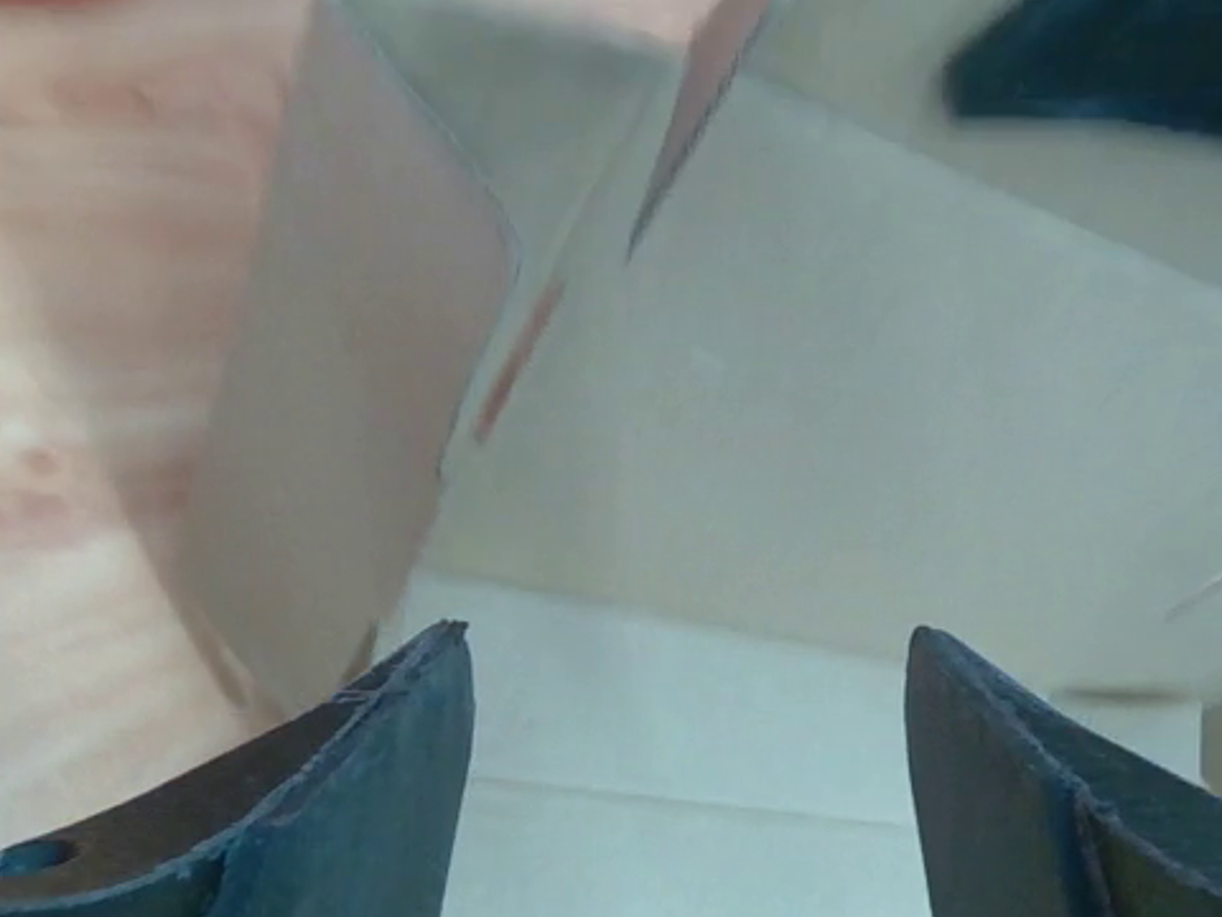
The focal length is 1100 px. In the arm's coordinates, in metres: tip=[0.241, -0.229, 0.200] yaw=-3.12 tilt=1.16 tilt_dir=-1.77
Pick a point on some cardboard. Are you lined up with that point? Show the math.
Cardboard: pixel (770, 357)
Going straight down, the gripper lands at: (387, 707)
Offset right in the picture ≈ 0.065 m
Offset up in the picture ≈ 0.083 m
Picture right, in the arm's axes = (cos(yaw), sin(yaw)) = (cos(-3.12), sin(-3.12)) = (-1.000, -0.022)
Picture up, in the arm's axes = (-sin(yaw), cos(yaw)) = (0.022, -1.000)
Move = offset right × picture right + offset up × picture up = 0.065 × (-1.000, -0.022) + 0.083 × (0.022, -1.000) = (-0.063, -0.084) m
Target = tip + move = (0.241, -0.229) + (-0.063, -0.084) = (0.178, -0.313) m
Distance to move = √((-0.063)² + (-0.084)²) = 0.105 m
Lined up (within 0.02 m)? 0.105 ≥ 0.02, so no
